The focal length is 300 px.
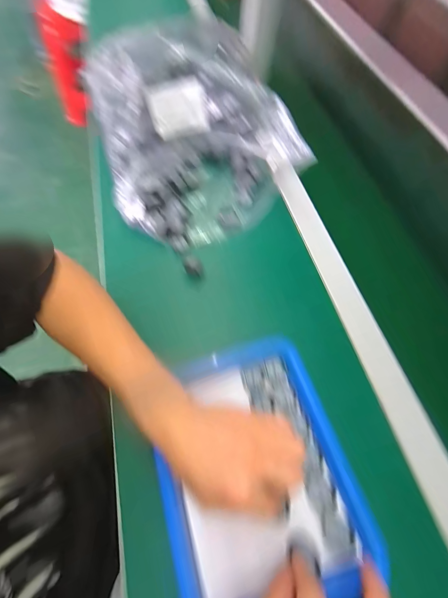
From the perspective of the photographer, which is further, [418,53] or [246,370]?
[418,53]

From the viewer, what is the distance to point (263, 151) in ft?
1.474

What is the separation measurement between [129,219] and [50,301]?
193 millimetres

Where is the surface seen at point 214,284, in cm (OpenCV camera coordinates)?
(-1.5, -2.2, 42.0)

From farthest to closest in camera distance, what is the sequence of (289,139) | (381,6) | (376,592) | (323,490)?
1. (381,6)
2. (289,139)
3. (323,490)
4. (376,592)

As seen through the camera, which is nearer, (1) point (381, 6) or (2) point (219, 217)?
(2) point (219, 217)

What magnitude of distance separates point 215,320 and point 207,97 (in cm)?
32.7

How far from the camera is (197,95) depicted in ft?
1.372

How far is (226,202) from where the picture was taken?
0.461 metres

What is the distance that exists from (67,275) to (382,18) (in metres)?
1.270

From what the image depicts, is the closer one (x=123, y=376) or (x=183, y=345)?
(x=123, y=376)

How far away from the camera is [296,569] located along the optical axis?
0.853ft

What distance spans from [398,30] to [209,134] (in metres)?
0.969

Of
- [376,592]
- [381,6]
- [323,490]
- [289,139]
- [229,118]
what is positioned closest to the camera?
[376,592]

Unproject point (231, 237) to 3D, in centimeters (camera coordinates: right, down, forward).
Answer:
(1.0, -9.3, 43.9)

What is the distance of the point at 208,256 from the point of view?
42.6 centimetres

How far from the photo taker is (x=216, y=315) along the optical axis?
41.3cm

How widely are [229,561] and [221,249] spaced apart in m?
0.347

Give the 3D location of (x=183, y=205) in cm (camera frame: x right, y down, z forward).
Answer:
(-6.3, -14.4, 44.1)

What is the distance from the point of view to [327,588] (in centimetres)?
27.0

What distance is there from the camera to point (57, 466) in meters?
0.414

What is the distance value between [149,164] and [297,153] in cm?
21.2

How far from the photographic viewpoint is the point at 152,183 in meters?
0.441
